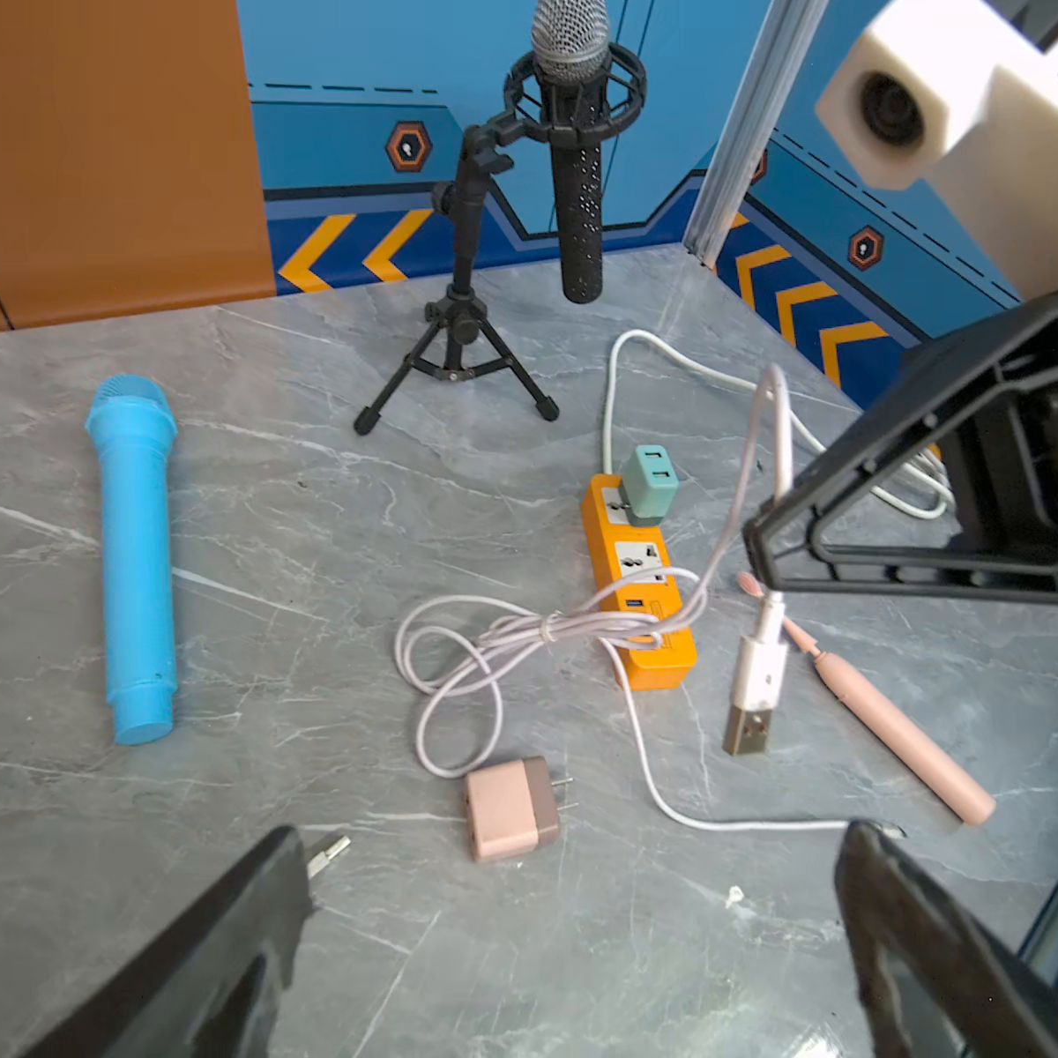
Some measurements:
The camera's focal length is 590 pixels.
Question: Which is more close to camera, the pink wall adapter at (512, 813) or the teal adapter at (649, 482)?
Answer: The pink wall adapter.

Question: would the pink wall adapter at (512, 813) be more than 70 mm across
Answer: No.

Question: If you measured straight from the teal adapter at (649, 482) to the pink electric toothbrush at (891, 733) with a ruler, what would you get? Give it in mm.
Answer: 238 mm.

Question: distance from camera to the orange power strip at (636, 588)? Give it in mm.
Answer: 421 mm.

